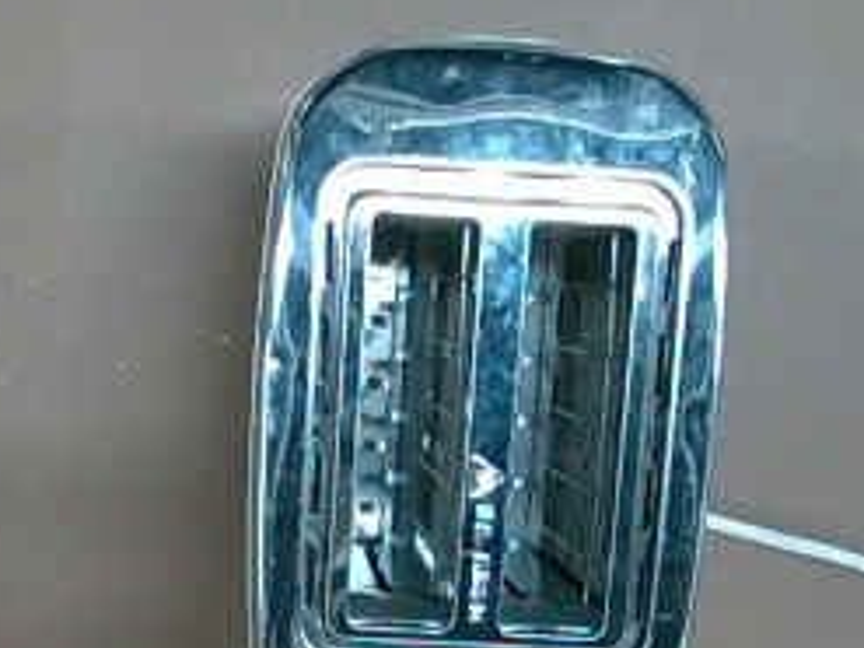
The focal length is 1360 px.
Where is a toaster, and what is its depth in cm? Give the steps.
Location: (491, 453)
Endpoints: (255, 396), (716, 426)
Size in pixels = sqrt((716 - 255)^2 + (426 - 396)^2) = 462 px
Physical size ≈ 15.5 cm
Depth = focal length * physical size / size in pixels = 1360 * 15.5 / 462 = 45.6 cm
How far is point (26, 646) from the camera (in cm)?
64.2
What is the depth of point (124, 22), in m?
0.61
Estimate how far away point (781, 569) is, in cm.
64.6
